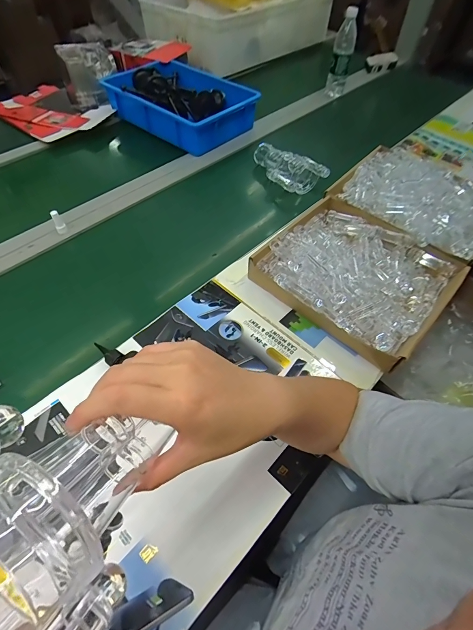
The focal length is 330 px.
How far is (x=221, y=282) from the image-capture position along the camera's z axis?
0.623m

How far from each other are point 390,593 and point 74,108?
140.5cm

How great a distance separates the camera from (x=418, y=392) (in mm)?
751

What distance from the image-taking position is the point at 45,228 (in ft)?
2.274

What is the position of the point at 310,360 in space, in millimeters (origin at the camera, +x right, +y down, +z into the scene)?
(121, 74, 530)

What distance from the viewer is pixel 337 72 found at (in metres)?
1.164

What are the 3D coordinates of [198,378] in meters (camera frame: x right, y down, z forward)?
(-0.025, 0.042, 0.217)

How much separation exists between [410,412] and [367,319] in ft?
0.731

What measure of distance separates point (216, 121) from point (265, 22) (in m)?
0.799

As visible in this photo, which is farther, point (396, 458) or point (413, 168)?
point (413, 168)

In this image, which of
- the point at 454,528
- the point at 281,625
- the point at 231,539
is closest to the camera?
the point at 454,528

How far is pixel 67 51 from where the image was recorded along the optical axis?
1.054 m

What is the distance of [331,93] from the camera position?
3.882 feet

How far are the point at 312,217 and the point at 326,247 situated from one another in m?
0.110

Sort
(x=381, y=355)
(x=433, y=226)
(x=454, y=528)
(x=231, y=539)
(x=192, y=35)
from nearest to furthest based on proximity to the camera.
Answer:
(x=454, y=528) < (x=231, y=539) < (x=381, y=355) < (x=433, y=226) < (x=192, y=35)

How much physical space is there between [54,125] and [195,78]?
47.6cm

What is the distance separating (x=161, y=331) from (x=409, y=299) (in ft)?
1.428

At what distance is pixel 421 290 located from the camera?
0.575 meters

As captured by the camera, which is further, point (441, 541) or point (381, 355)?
point (381, 355)

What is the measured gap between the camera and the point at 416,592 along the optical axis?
228 mm

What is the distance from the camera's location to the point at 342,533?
1.086ft

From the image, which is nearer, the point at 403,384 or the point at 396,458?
the point at 396,458

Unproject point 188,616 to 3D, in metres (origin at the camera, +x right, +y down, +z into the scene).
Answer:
(-0.050, 0.320, 0.344)
